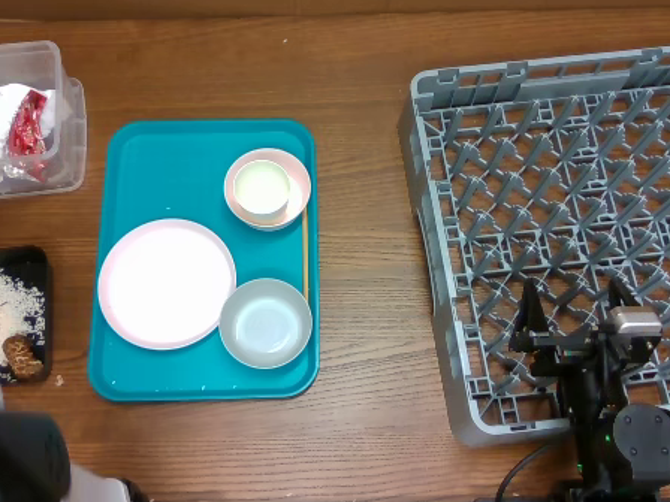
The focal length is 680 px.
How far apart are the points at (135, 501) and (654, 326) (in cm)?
56.0
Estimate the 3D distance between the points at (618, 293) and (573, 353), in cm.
11.4
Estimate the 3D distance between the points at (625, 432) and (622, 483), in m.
0.05
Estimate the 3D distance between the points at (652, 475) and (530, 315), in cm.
19.0
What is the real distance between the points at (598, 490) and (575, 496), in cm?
2.7
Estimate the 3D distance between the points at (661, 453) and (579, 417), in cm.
10.9
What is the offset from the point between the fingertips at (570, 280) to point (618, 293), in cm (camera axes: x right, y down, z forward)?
5.2, 1.5, -0.3
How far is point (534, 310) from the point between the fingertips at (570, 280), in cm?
7.2
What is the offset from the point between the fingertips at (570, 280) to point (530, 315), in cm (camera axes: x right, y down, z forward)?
-5.9, 3.5, -4.4
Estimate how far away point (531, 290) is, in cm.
73.2
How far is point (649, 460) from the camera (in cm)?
57.9
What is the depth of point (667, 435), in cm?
58.7
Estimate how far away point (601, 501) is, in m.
0.64
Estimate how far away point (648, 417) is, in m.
0.59
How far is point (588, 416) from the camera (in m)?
0.67
